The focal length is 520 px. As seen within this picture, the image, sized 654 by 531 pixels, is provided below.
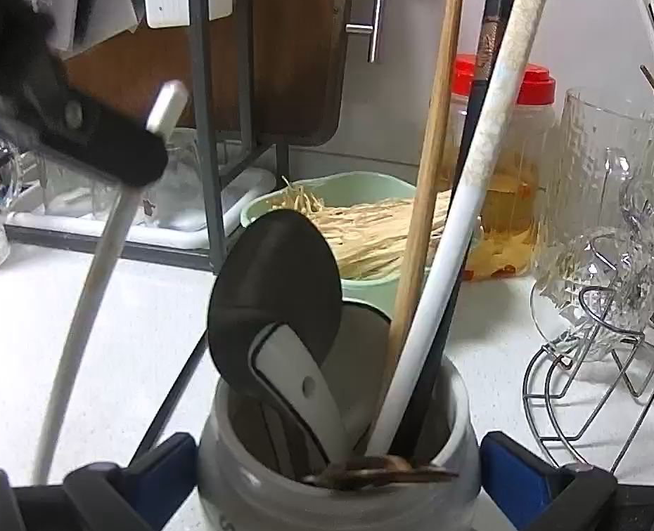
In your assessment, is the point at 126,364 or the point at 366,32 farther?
the point at 366,32

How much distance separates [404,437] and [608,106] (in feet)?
1.38

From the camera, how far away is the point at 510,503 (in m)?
0.10

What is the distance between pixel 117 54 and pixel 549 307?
18.12 inches

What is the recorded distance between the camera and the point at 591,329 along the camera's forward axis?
28.7 centimetres

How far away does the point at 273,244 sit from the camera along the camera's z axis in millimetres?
103

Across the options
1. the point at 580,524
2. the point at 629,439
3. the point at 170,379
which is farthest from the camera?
the point at 170,379

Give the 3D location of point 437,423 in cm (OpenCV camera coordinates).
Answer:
(2.9, 4.0, 12.8)

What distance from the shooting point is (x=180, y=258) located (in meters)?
0.42

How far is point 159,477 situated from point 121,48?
0.47m

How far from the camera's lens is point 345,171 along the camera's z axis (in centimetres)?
52.8

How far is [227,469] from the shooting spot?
4.10 inches

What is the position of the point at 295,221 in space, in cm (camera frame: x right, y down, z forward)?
(-0.7, -0.9, 10.7)

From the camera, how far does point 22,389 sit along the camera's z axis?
29.7 centimetres

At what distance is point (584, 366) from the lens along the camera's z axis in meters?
0.32

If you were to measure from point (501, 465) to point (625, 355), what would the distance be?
0.27m

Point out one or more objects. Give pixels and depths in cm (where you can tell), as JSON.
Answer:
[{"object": "wooden chopstick", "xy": [430, 164]}, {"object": "grey jar", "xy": [328, 515], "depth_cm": 9.5}, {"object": "white chopstick", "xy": [475, 178], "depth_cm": 10.8}, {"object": "black chopstick", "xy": [482, 65]}, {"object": "white-handled utensil", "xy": [292, 381], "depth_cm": 10.3}, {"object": "black spoon", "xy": [275, 297], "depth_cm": 10.0}]

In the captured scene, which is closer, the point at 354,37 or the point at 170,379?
the point at 170,379
